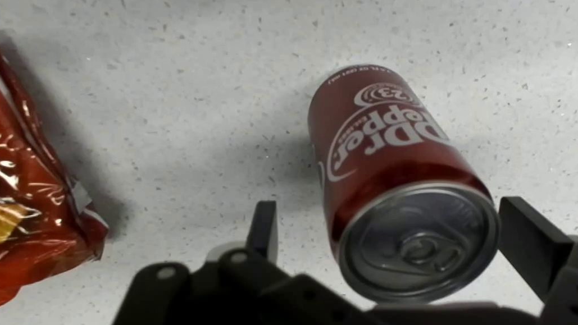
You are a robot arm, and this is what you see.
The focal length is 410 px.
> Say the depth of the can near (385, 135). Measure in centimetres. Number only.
14.1
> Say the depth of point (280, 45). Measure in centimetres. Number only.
19.8
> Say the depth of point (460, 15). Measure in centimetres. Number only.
19.5
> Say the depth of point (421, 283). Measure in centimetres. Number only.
14.0
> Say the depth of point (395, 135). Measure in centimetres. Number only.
14.0
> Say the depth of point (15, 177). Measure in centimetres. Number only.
19.1
